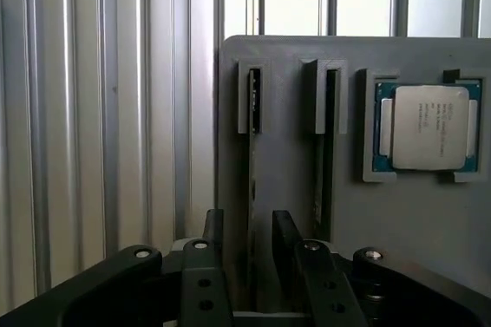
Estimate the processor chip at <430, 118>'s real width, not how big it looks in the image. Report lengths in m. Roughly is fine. 0.04m
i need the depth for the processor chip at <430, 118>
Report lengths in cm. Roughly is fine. 17cm
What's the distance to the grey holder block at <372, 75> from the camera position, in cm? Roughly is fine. 17cm
